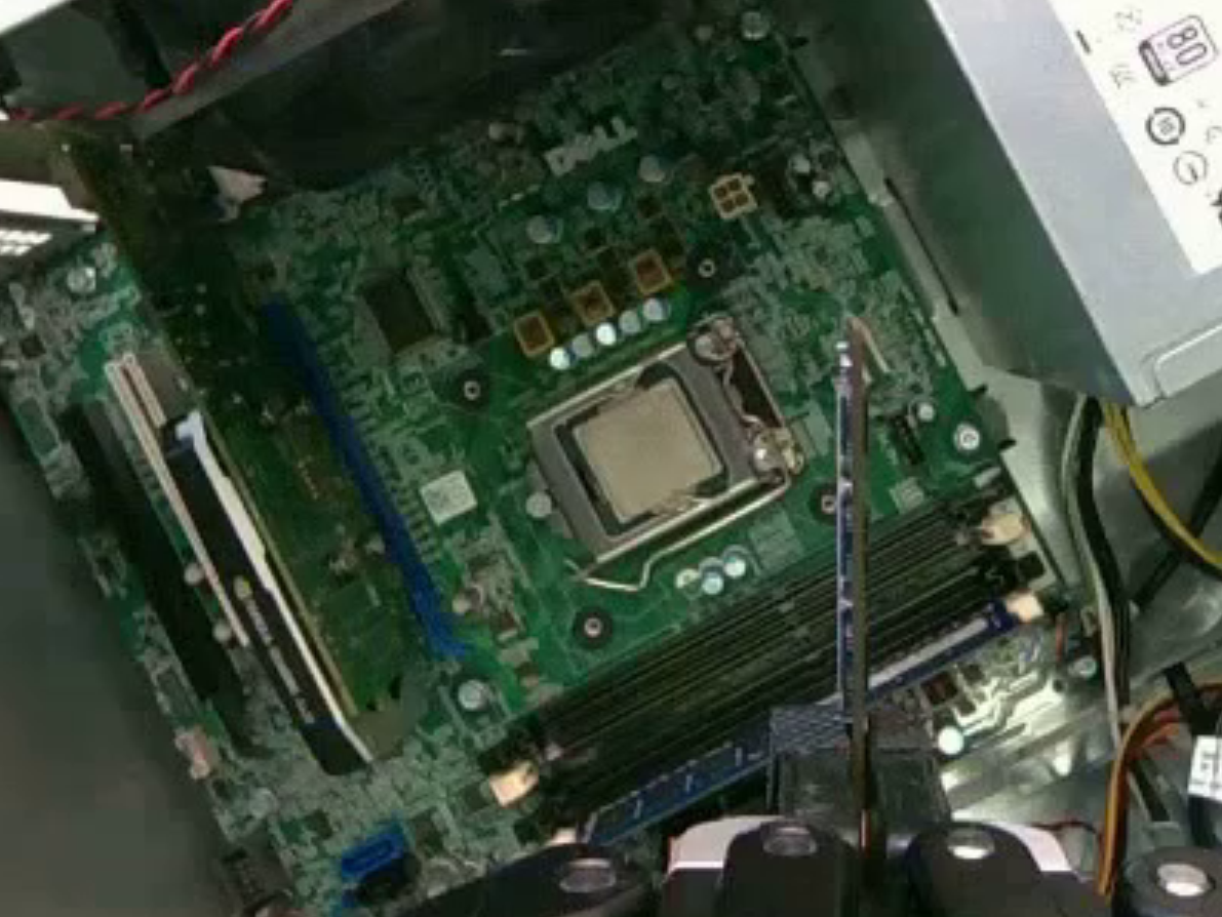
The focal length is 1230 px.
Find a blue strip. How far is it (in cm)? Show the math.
Position in the image: (281, 321)
Edge pixels: (271, 301), (456, 656)
Apparent span = √((456 - 271)² + (656 - 301)²) = 400 px
Physical span ≈ 11.2 cm
Distance = focal length · physical span / apparent span = 1230 · 11.2 / 400 = 34.4 cm
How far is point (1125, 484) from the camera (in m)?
0.348
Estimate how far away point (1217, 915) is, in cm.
9.7
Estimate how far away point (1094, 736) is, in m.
0.343
